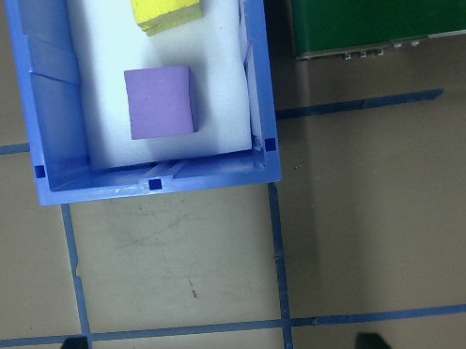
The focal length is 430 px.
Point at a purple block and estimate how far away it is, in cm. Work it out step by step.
Location: (160, 91)
Endpoints: (157, 67), (164, 136)
Span in pixels = sqrt((164 - 157)^2 + (136 - 67)^2) = 69 px
Actual span: about 6.3 cm
Distance from the camera = focal length * actual span / span in pixels = 430 * 6.3 / 69 = 39.3 cm
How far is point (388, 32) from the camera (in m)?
0.387
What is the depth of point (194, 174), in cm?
35.6
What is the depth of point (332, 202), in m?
0.478
